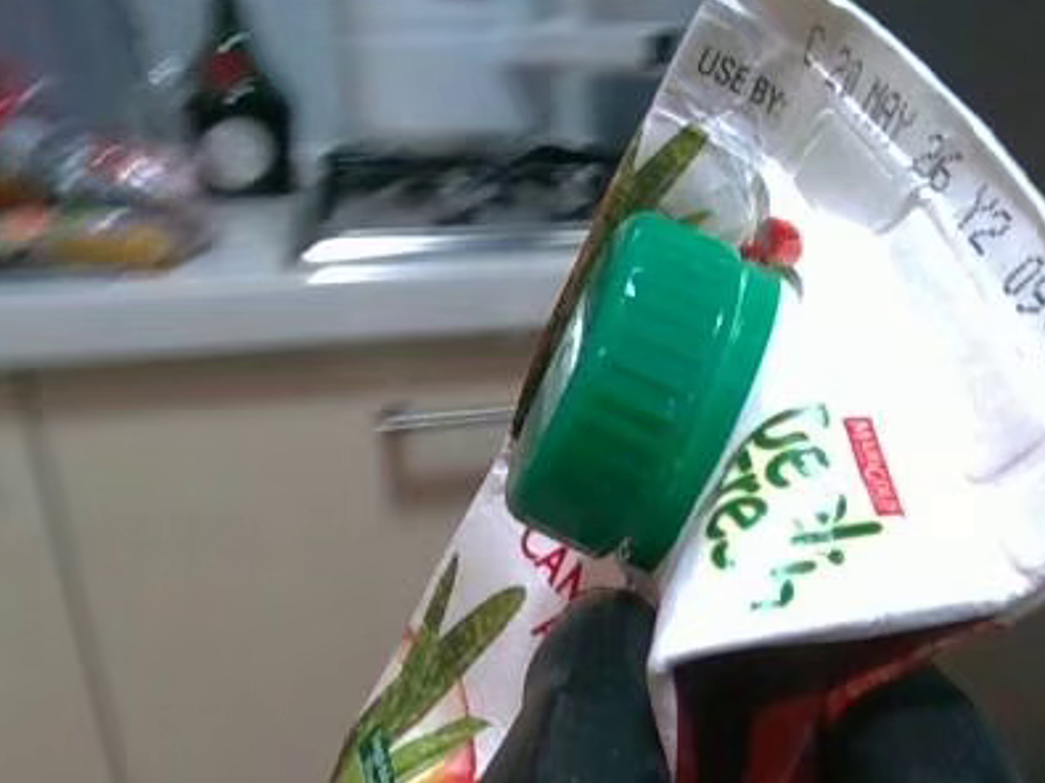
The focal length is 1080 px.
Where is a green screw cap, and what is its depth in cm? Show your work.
Location: (649, 390)
Edges: (559, 539), (721, 242)
Apparent size = √((721 − 559)² + (539 − 242)²) = 338 px
Actual size ≈ 2.7 cm
Distance = focal length × actual size ÷ apparent size = 1080 × 2.7 ÷ 338 = 8.6 cm
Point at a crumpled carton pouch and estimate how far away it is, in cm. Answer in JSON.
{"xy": [847, 469], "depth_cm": 7.6}
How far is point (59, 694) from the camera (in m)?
0.651
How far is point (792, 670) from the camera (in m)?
0.073
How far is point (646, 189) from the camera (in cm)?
9.9
